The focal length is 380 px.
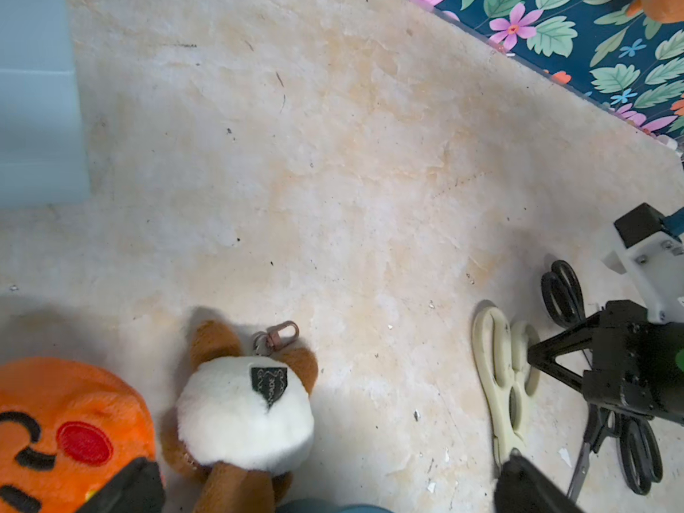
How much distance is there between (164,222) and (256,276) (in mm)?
61

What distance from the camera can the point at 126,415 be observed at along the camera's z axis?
0.150m

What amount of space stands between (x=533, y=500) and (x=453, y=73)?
40.2cm

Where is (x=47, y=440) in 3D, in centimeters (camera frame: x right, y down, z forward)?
(-10.3, 6.0, 13.2)

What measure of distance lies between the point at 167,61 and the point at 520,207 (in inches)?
13.73

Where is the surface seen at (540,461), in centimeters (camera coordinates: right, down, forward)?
(17.1, 16.5, 33.1)

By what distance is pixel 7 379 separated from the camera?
14.0cm

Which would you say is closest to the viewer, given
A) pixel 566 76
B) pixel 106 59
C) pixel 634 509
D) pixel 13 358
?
pixel 13 358

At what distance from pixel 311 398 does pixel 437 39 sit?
35.8cm

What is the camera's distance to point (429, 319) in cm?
30.6

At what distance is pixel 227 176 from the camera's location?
0.817 feet

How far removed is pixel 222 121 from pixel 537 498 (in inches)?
9.92

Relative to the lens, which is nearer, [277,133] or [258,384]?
[258,384]

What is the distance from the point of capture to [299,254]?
10.31 inches

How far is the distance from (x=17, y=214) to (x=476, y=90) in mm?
409

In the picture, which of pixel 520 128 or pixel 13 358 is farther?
pixel 520 128

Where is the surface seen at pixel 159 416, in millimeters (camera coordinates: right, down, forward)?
(-95, 78, 197)

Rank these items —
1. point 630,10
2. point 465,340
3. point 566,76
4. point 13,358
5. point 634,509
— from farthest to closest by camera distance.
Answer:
point 566,76 > point 630,10 > point 634,509 > point 465,340 > point 13,358

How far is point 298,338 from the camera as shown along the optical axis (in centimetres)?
24.6

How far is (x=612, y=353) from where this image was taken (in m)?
0.253

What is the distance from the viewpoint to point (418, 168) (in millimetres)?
343

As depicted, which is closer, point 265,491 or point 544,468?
point 265,491

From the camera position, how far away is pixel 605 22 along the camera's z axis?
0.475 m
